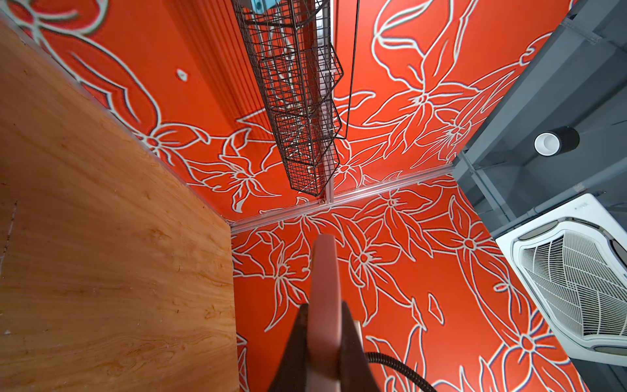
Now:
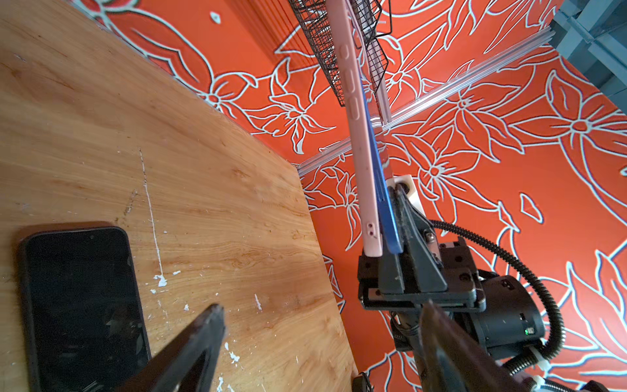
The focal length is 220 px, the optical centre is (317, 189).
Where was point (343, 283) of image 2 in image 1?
[253, 376]
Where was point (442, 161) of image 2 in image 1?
[371, 249]
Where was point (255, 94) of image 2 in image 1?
[204, 149]
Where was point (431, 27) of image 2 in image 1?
[375, 141]
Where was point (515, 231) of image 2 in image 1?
[423, 330]
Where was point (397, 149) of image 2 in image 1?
[334, 228]
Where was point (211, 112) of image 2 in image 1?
[144, 157]
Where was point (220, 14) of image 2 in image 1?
[188, 74]
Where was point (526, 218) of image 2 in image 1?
[432, 318]
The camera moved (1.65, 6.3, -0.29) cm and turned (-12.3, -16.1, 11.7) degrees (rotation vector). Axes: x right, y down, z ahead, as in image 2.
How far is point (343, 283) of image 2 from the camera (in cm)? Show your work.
In image 1: (253, 376)
Lens distortion: small, but non-square pixels can throw off triangulation
Depth: about 78.5 cm
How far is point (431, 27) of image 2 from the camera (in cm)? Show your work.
In image 1: (375, 141)
Lens distortion: small, but non-square pixels can throw off triangulation
Depth: about 55.7 cm
